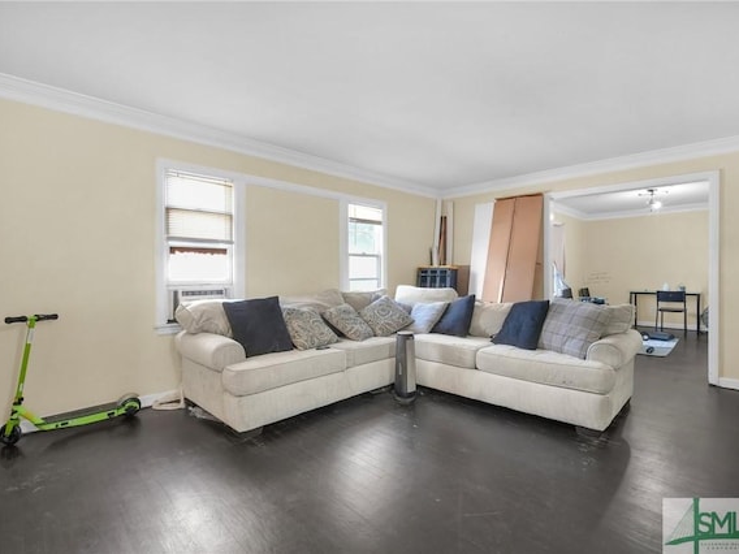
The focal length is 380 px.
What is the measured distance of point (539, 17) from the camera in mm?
2050

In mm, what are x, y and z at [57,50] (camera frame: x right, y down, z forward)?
(-1979, -1446, 2476)

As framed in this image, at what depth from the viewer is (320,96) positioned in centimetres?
304

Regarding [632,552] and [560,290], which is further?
[560,290]

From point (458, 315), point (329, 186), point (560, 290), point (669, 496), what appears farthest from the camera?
point (560, 290)

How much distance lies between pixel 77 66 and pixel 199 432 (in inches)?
108

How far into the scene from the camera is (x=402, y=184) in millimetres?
5843

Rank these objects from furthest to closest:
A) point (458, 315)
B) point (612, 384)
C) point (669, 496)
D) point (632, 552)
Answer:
point (458, 315) → point (612, 384) → point (669, 496) → point (632, 552)

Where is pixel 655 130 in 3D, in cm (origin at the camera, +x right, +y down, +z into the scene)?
(282, -144, 366)

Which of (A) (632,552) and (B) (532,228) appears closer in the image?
(A) (632,552)

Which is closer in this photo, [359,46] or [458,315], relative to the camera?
[359,46]

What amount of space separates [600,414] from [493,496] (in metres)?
1.19

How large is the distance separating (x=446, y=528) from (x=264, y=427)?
1742 millimetres

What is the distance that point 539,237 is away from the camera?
5.28 m

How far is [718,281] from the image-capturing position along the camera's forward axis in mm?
3937

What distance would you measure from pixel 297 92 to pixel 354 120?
0.68m

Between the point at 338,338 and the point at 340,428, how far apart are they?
1118 mm

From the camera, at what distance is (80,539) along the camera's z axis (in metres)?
1.75

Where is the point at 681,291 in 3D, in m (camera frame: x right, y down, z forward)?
(6.08, 0.29, 7.23)

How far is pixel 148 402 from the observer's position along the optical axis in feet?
11.5

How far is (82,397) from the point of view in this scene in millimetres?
3184

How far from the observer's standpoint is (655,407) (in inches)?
129

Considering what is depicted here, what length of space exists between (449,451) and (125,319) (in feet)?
9.56
